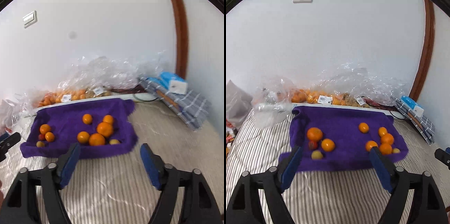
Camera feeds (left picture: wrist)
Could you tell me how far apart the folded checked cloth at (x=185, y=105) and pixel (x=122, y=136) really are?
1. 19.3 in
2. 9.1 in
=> 2.
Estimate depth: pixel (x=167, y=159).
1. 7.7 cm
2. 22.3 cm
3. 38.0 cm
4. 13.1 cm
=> 2.
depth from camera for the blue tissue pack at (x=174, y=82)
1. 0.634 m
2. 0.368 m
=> 2.
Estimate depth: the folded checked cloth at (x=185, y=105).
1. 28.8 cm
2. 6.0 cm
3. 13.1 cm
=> 1.
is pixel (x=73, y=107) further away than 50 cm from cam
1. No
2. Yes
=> 1.
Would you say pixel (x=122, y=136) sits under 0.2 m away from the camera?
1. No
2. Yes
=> 1.
